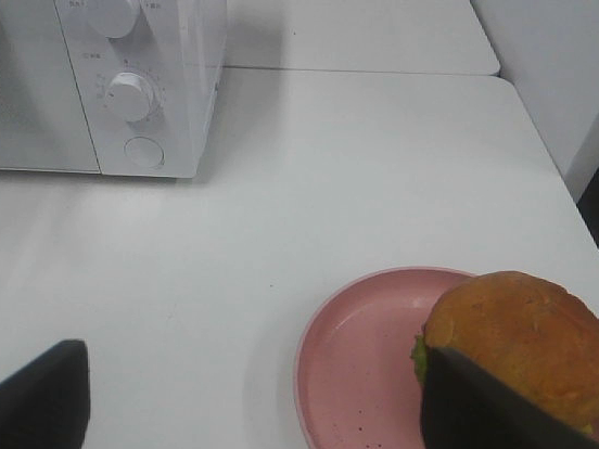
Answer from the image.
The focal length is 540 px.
State whether the plate at 370,380 appears left or right of the gripper.
A: right B: left
Answer:
A
remaining TCP advance to the burger at 522,337?
A: 151 millimeters B: 78 millimeters
Answer:
A
How much lateral travel brings the tool tip in line with the burger at 522,337?
A: right: 143 millimeters B: left: 143 millimeters
Answer:
A
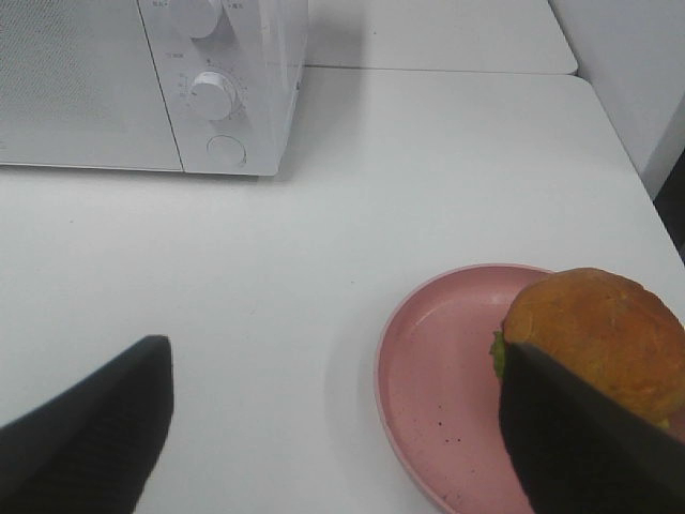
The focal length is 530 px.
State whether the pink plate at 439,397 appears left or right of the gripper.
A: right B: left
Answer:
A
remaining TCP advance to the pink plate at 439,397?
A: 49 millimeters B: 203 millimeters C: 100 millimeters D: 414 millimeters
Answer:
B
How much lateral travel brings the tool tip in line with the burger at 599,337?
A: right: 143 millimeters B: left: 143 millimeters
Answer:
A
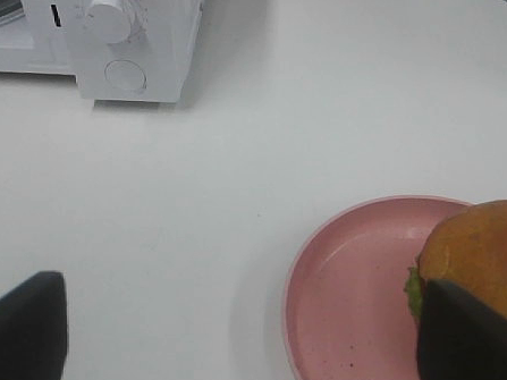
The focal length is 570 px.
State whether the pink plate at 345,313 appears left or right of the gripper.
A: left B: right
Answer:
B
remaining TCP advance to the pink plate at 345,313?
A: 434 millimeters B: 219 millimeters C: 55 millimeters D: 110 millimeters
Answer:
B
